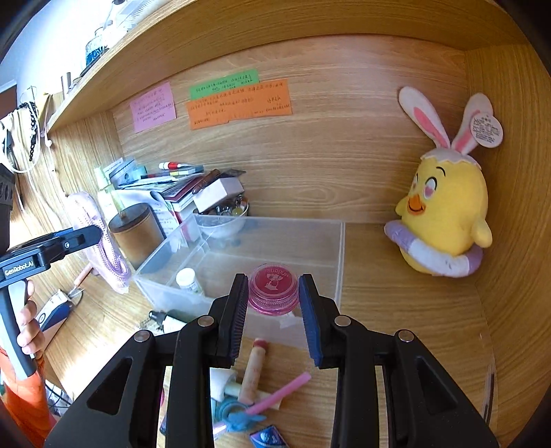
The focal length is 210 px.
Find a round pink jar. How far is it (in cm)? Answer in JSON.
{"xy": [273, 287], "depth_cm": 12.2}
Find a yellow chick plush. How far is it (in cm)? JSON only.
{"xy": [444, 220], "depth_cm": 19.0}
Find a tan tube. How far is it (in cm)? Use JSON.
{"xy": [253, 372], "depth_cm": 18.2}
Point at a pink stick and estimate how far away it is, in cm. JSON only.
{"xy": [279, 394], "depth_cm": 15.4}
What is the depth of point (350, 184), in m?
0.357
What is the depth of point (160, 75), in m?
0.278
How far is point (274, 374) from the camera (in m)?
0.192
